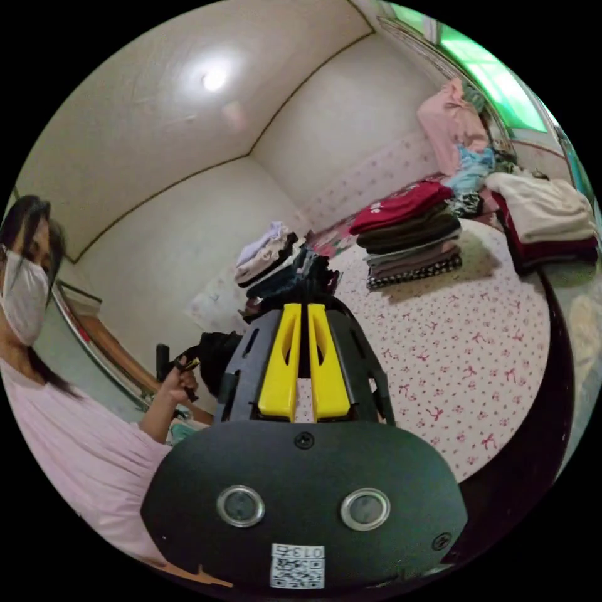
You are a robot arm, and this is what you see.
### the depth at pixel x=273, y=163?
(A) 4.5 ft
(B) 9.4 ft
(B)

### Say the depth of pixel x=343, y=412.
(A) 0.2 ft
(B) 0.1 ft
(A)

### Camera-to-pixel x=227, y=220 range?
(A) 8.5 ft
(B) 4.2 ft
(A)

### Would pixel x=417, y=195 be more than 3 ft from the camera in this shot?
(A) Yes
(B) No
(B)

